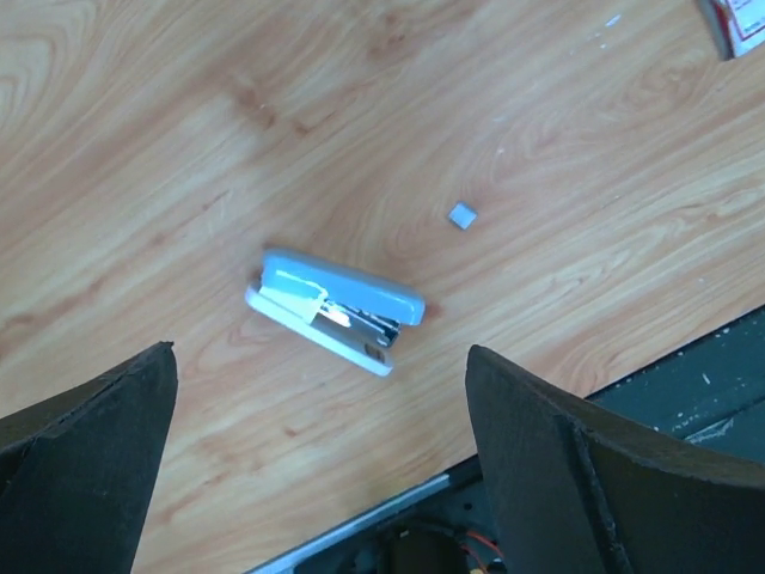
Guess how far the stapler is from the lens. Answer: 31.4 centimetres
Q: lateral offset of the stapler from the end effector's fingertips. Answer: Right: 1.4 centimetres
